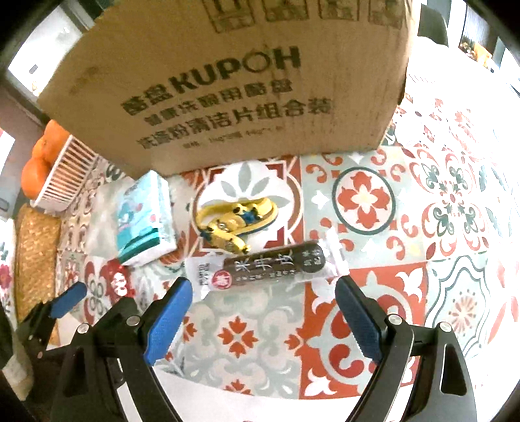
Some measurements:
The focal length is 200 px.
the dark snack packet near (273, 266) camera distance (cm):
12.0
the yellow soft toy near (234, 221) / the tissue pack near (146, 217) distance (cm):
7.1
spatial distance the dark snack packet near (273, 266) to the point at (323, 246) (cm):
3.5
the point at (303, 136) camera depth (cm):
12.6
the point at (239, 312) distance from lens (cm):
13.1
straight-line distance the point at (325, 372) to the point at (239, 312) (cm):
7.6
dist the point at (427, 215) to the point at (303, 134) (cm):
11.5
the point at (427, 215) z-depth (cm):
11.7
